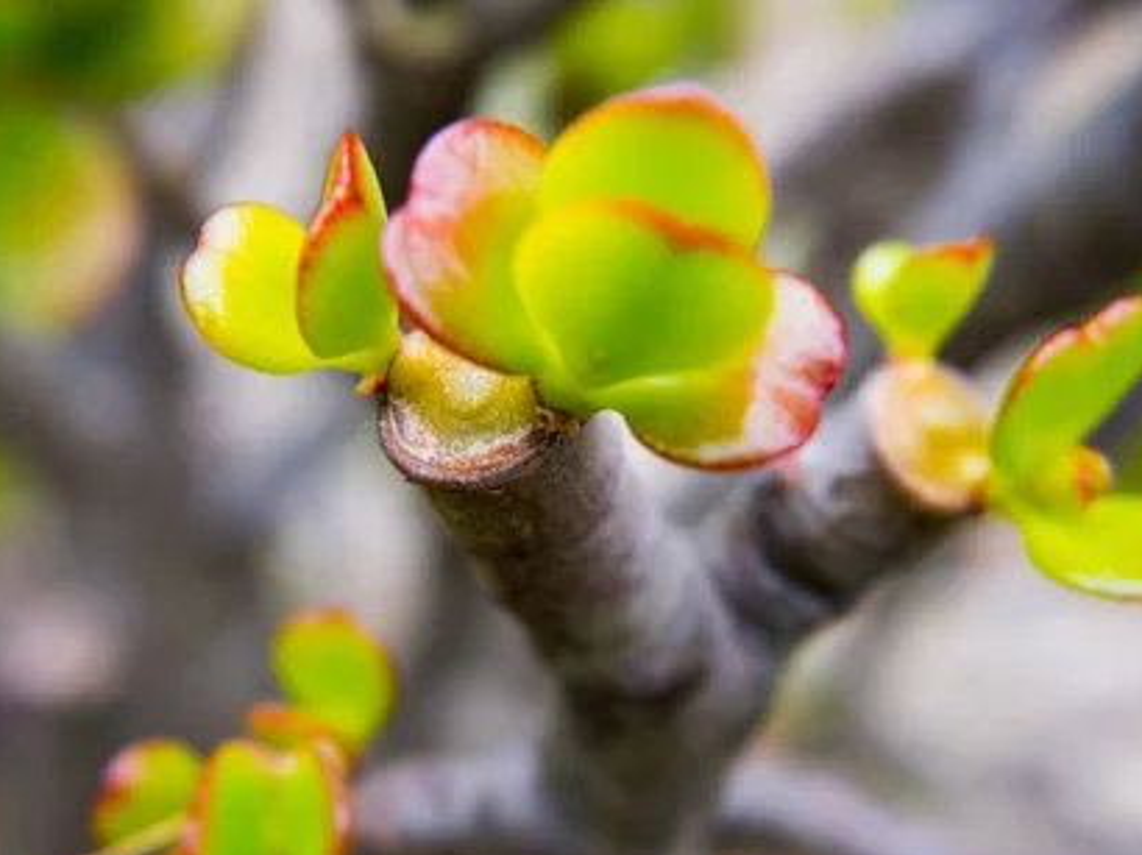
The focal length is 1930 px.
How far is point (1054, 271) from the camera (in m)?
0.18
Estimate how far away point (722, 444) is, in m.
0.09
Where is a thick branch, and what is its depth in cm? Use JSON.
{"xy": [605, 633], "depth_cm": 11.8}
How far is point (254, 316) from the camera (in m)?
0.10
